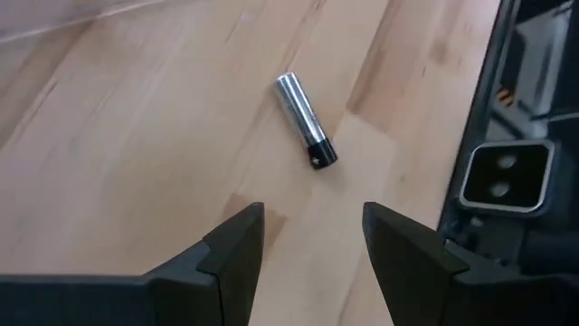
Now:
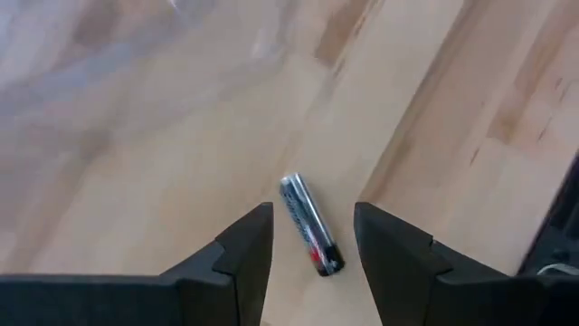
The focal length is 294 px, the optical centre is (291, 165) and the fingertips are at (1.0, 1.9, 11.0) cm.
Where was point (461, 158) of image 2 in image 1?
[416, 72]
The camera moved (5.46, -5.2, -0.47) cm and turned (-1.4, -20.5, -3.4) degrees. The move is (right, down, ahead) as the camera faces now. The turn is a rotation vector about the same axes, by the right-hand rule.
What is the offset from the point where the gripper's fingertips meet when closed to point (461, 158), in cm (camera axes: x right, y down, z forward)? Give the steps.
Match in image 1: (416, 72)
Lens distortion: small
Without the rotation = (416, 72) rotated by (1.4, 20.5, 3.4) degrees = (581, 51)
Disparity in x = 581 − 461 = 120 px
Pixels from centre = 581 − 291 = 290 px
Depth = (focal length × move right − pixels from centre × move ahead) / disparity = (294 × 5.46 − 290 × (-0.47)) / 120 = (1605.24 − (-136.3)) / 120 = 1741.54 / 120 = 14.5 cm
Right of the camera = (x − centre x) × depth / focal length = (461 − 291) × 14.5 / 294 = 8.4 cm
Down from the camera = (y − centre y) × depth / focal length = (158 − 165) × 14.5 / 294 = -0.3 cm
Offset = (right, down, depth) − fingertips = (8.4, -0.3, 14.5) − (1.0, 1.9, 11.0) = (7.4, -2.2, 3.5) cm
Is that point where the fingertips would close? no
